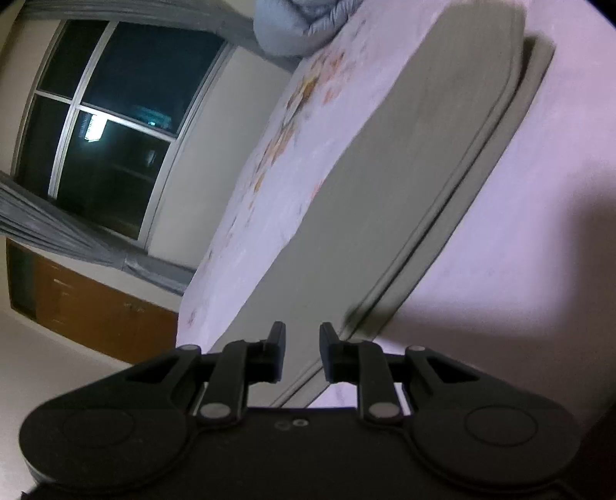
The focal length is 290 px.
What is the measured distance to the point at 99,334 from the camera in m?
2.048

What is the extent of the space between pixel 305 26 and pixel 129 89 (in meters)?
1.466

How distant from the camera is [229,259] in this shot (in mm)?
668

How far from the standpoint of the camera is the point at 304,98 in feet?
1.941

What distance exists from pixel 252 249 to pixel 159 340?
217.1cm

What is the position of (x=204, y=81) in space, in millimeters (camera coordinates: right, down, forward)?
(-625, -1148, 1463)

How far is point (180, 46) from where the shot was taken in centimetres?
131.6

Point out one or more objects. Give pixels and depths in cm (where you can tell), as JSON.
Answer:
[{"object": "pants", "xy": [385, 192]}, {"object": "wooden cabinet", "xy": [96, 307], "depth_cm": 192.8}]

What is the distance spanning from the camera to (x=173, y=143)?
1606mm

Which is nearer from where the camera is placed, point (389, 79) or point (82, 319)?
point (389, 79)

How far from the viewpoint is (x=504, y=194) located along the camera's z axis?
12.5 centimetres

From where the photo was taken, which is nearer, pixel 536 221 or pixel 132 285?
pixel 536 221

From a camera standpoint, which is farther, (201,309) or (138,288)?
(138,288)

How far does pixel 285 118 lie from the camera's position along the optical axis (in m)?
0.709

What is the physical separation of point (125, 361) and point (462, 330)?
2.904 metres

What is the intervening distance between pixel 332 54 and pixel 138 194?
1.695m

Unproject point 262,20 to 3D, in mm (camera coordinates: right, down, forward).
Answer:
(-127, -761, 652)

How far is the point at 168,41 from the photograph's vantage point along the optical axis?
1.273 meters
